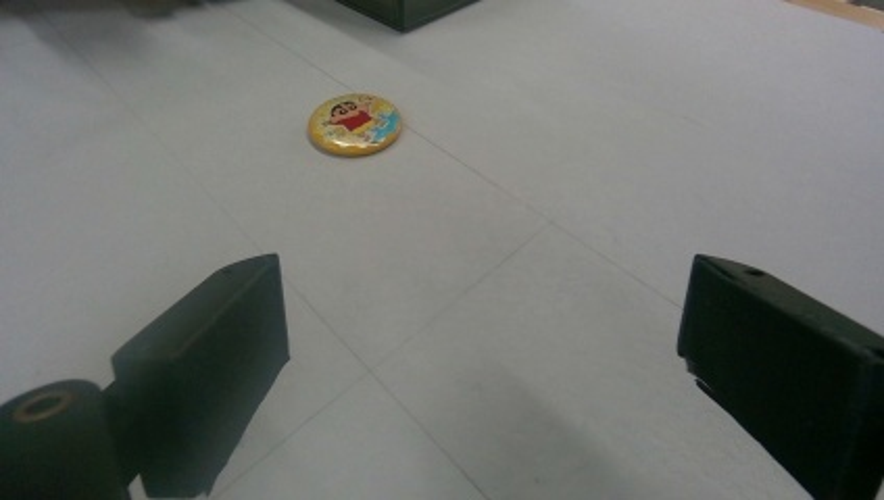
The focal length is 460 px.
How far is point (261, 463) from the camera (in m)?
0.124
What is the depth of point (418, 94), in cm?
23.9
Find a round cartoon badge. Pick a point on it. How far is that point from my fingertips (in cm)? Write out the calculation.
Where the fingertips would meet: pixel (477, 275), depth ~ 11.2 cm
Round cartoon badge: pixel (355, 128), depth ~ 21.0 cm
Forward = object depth - fingertip depth = 21.0 - 11.2 = 9.8 cm
Right of the fingertips ~ -4.8 cm
Down from the fingertips ~ -6.3 cm
Straight-line distance = sqrt(forward**2 + right**2 + down**2) = sqrt(9.8**2 + (-4.8)**2 + (-6.3)**2) = 12.6 cm
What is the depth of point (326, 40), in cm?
27.5
